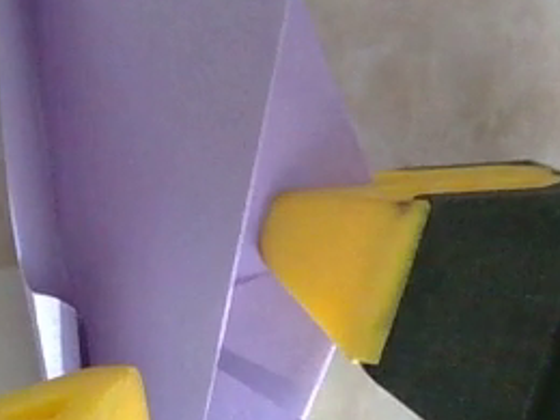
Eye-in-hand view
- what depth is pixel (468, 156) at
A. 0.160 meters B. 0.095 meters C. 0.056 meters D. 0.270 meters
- D
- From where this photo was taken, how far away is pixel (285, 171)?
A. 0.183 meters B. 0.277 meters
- A
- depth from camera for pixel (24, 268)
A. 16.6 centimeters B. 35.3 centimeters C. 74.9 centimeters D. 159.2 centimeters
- A
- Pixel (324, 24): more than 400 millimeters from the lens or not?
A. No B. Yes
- A
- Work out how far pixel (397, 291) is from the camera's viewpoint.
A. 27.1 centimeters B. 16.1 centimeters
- B
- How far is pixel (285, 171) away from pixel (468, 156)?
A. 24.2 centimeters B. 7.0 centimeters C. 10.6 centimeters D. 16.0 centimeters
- C
